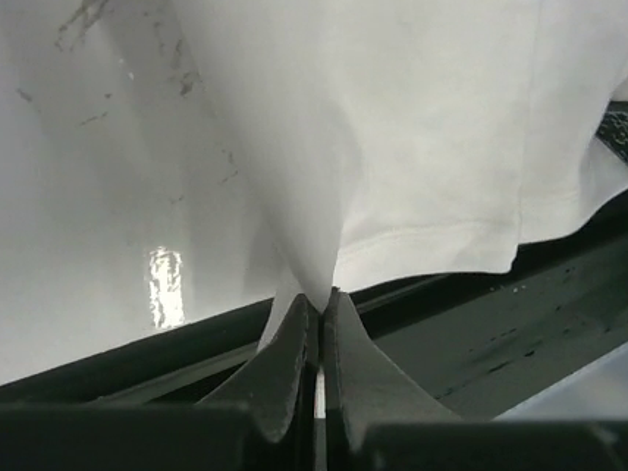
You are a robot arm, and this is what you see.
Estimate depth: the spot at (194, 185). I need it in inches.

6.2 inches

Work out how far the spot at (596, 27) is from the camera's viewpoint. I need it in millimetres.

210 millimetres

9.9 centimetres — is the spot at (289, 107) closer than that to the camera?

No

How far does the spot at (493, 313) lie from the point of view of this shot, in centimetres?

28.6 centimetres

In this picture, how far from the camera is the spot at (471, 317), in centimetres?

27.6 centimetres

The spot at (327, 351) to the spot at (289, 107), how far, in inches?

3.2 inches

